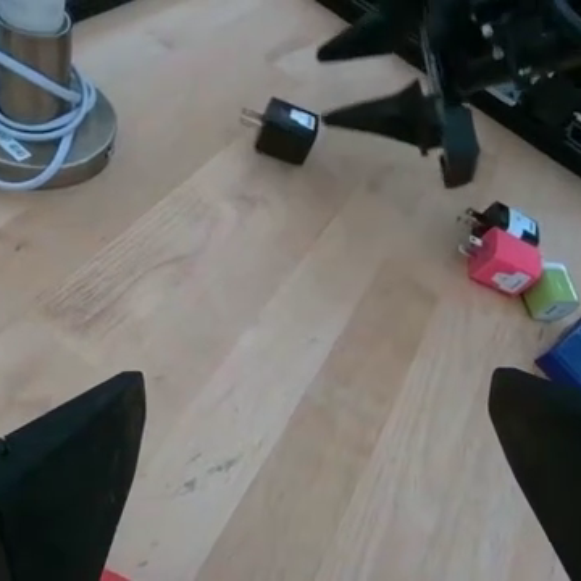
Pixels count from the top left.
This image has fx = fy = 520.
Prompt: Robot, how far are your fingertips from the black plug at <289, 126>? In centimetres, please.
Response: About 29.8 centimetres

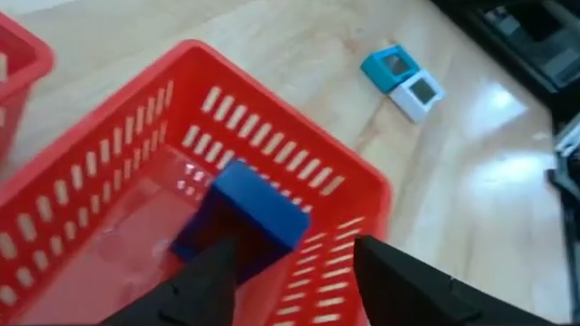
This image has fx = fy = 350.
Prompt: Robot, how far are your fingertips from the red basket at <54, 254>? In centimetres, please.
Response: About 8.9 centimetres

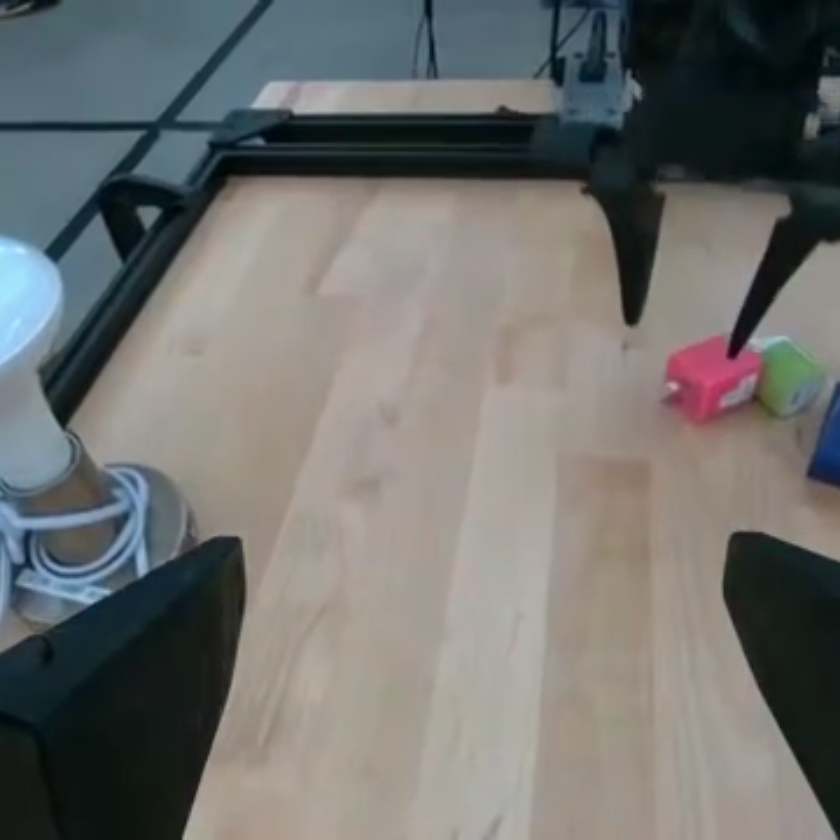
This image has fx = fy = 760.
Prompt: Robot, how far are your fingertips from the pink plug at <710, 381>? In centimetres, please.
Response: About 33.2 centimetres

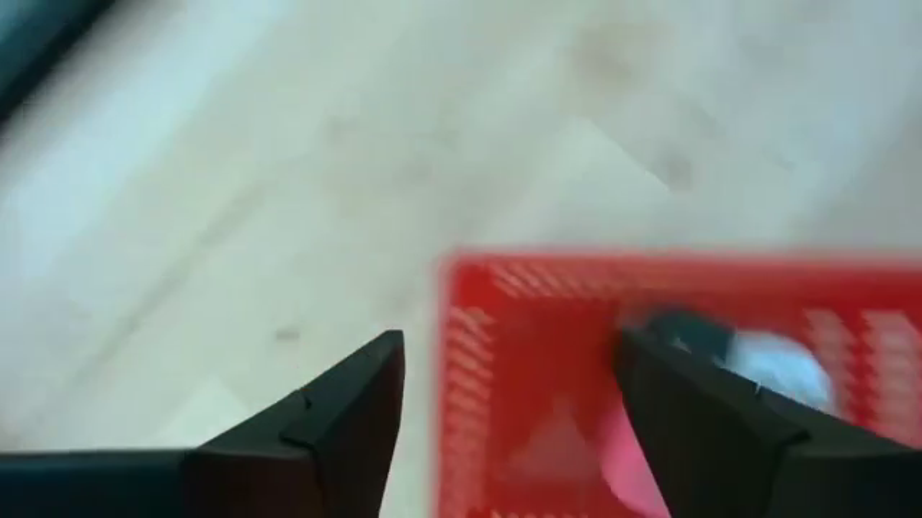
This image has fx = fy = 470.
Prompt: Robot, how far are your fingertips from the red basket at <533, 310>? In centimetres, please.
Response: About 9.0 centimetres

